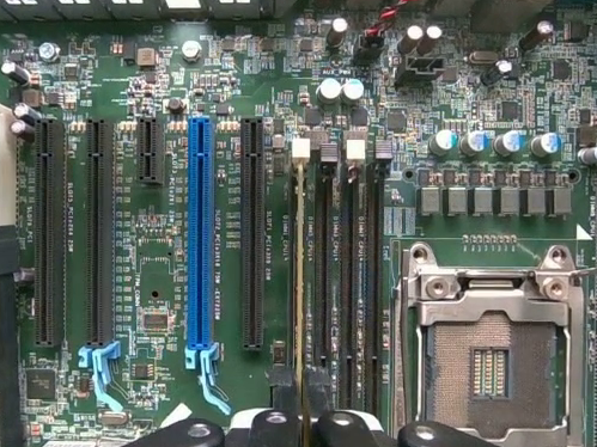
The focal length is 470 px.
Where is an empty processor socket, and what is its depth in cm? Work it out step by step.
Location: (492, 357)
Edge pixels: (403, 354), (583, 354)
Size in the image = 583 − 403 = 180 px
True size ≈ 7.2 cm
Depth = focal length × true size / size in the image = 470 × 7.2 / 180 = 18.8 cm
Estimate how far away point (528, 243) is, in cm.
18.9
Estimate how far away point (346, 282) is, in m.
0.19
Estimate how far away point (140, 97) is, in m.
0.19
